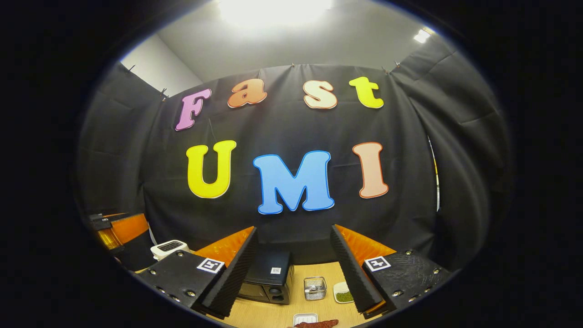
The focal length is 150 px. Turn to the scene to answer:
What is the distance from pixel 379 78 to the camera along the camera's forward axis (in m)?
0.66

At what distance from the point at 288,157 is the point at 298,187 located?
152mm

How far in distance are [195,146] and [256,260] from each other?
698 millimetres

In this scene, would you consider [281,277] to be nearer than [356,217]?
Yes

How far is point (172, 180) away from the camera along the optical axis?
632mm

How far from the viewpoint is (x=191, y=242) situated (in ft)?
1.92

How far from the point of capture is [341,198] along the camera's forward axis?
23.54 inches

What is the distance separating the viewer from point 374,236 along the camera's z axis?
554 millimetres

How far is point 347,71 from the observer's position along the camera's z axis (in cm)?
68.4

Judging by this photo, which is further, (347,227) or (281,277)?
(347,227)

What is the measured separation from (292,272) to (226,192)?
0.50 meters

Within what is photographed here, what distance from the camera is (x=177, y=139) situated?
673 mm

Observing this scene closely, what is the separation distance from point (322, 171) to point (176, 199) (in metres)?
0.81

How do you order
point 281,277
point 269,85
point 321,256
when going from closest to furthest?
1. point 281,277
2. point 321,256
3. point 269,85

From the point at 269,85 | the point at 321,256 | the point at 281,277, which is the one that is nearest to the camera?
the point at 281,277

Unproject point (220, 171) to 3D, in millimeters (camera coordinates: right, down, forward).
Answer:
(-348, 20, 646)

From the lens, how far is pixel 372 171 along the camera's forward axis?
23.58 inches

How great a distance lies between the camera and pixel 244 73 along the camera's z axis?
73.6 centimetres

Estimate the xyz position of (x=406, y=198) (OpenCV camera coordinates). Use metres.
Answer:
(0.575, 0.179, 0.546)

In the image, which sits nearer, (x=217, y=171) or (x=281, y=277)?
(x=281, y=277)

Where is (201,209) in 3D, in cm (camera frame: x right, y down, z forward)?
(-47.8, 24.9, 62.4)

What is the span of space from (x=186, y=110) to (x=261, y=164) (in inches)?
27.11

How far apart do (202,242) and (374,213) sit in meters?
0.91
